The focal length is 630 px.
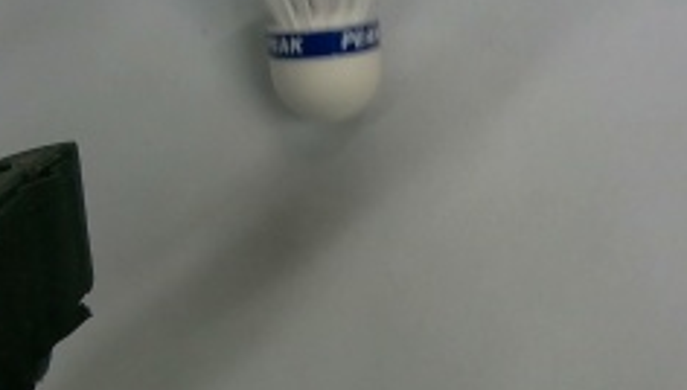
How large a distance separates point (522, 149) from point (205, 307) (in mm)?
92

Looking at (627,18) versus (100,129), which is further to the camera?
(627,18)

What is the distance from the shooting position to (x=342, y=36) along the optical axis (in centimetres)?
13.3

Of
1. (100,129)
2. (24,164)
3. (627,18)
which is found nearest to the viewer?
(24,164)

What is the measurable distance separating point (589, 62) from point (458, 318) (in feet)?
0.256

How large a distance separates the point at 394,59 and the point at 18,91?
91 millimetres

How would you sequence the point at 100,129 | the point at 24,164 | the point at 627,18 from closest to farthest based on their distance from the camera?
1. the point at 24,164
2. the point at 100,129
3. the point at 627,18

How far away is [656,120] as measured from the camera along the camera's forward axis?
17.6 cm

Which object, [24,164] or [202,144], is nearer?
[24,164]

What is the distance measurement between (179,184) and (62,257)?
0.230 feet

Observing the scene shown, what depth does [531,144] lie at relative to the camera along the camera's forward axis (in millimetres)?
170

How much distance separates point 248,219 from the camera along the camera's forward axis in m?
0.158

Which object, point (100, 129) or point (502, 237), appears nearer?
point (100, 129)

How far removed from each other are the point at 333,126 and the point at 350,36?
0.031m

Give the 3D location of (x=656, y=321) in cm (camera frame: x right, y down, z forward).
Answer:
(8.9, 3.6, 18.3)

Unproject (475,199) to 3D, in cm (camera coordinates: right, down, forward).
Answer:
(3.5, 0.1, 16.8)

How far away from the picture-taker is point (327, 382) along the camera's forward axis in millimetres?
166

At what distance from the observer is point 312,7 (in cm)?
13.0

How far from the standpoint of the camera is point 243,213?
0.157 m

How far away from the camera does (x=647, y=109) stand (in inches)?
6.89

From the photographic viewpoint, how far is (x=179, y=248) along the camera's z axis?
155 mm

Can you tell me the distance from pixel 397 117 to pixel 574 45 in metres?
0.054

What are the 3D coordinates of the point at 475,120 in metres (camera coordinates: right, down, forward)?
(0.035, -0.020, 0.166)
